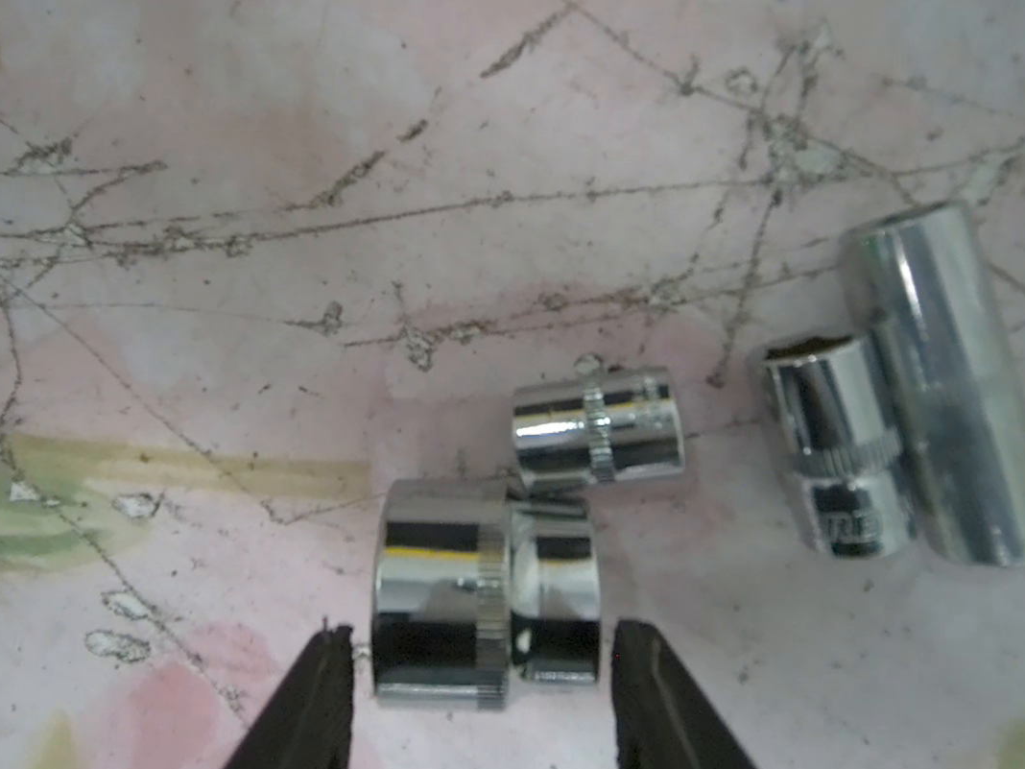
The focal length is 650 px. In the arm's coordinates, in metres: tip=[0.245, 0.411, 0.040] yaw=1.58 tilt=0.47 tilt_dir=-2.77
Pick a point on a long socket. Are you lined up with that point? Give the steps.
Long socket: pixel (949, 378)
Going straight down, the gripper lands at: (479, 662)
Error right in the image ≈ 0.065 m
Error up in the image ≈ 0.040 m
Image right, in the arm's axes = (cos(yaw), sin(yaw)) = (cos(1.58), sin(1.58)) = (-0.009, 1.000)
Image up, in the arm's axes = (-sin(yaw), cos(yaw)) = (-1.000, -0.009)
Move = error right · image right + error up · image up = 0.065 · (-0.009, 1.000) + 0.040 · (-1.000, -0.009) = (-0.041, 0.065) m
New position = tip + move = (0.245, 0.411) + (-0.041, 0.065) = (0.204, 0.476) m
Distance to move = √((-0.041)² + 0.065²) = 0.077 m
Lined up (within 0.02 m)? 0.077 ≥ 0.02, so no
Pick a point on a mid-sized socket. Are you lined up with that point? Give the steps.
Mid-sized socket: pixel (840, 448)
Going straight down, the gripper lands at: (479, 662)
Error right in the image ≈ 0.051 m
Error up in the image ≈ 0.031 m
Image right, in the arm's axes = (cos(yaw), sin(yaw)) = (cos(1.58), sin(1.58)) = (-0.009, 1.000)
Image up, in the arm's axes = (-sin(yaw), cos(yaw)) = (-1.000, -0.009)
Move = error right · image right + error up · image up = 0.051 · (-0.009, 1.000) + 0.031 · (-1.000, -0.009) = (-0.031, 0.051) m
New position = tip + move = (0.245, 0.411) + (-0.031, 0.051) = (0.214, 0.462) m
Distance to move = √((-0.031)² + 0.051²) = 0.060 m
Lined up (within 0.02 m)? 0.060 ≥ 0.02, so no
